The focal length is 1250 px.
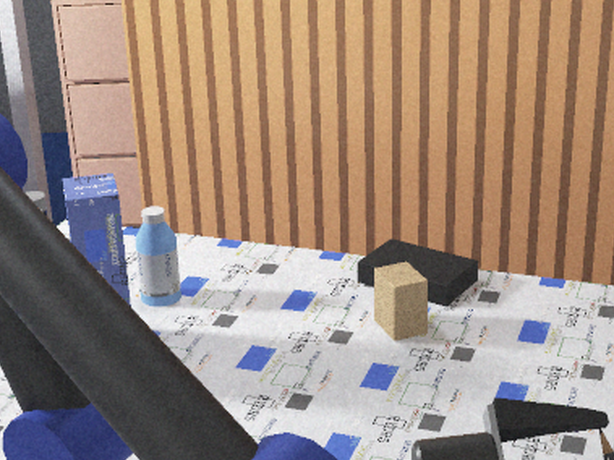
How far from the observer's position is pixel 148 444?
0.905 m

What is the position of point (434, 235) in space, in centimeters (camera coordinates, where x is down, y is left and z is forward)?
(1.0, -21.6, 210.0)

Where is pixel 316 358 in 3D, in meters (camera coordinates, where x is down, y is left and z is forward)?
(0.162, -0.012, 1.567)

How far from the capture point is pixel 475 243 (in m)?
2.081

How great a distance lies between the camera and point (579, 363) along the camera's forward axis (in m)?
1.535

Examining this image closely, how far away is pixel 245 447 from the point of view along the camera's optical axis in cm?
88.5

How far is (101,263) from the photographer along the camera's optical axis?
5.027ft

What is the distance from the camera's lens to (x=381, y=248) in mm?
1778

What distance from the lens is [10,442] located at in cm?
116.9

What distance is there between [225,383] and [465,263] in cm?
40.5

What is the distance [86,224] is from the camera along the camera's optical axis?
150.8 centimetres

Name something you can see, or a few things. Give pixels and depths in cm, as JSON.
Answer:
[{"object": "bottle", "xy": [157, 259], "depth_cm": 167.9}, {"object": "box", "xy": [430, 263], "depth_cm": 173.0}]
